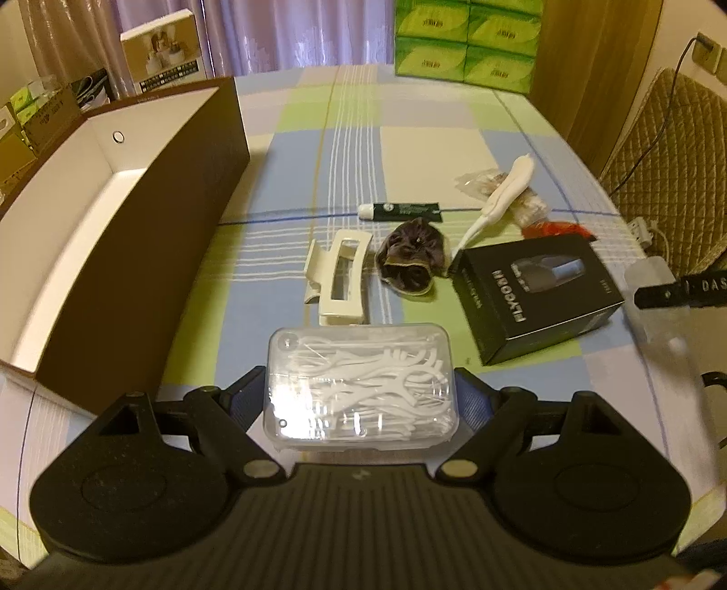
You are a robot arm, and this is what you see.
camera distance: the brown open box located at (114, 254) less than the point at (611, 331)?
yes

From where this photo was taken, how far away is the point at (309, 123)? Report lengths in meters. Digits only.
0.409

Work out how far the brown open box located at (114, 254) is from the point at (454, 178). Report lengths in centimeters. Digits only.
31.1

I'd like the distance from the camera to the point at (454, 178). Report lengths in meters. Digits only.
0.332

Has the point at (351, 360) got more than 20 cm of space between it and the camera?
no

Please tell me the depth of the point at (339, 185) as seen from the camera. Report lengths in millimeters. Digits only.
335

